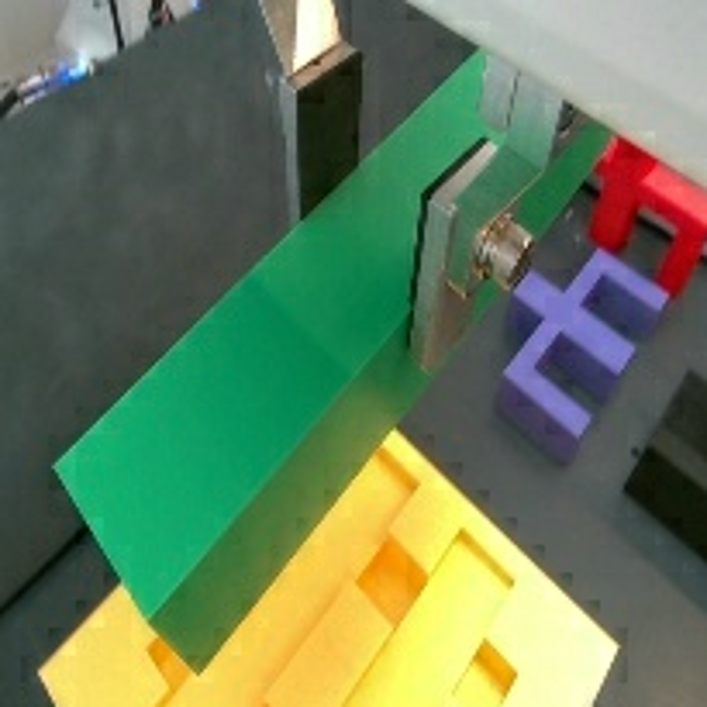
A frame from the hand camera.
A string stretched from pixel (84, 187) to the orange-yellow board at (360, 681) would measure 31 cm.
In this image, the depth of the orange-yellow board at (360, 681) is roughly 29 cm.
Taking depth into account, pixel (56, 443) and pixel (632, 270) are 51 cm apart.
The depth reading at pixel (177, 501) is 12 cm.
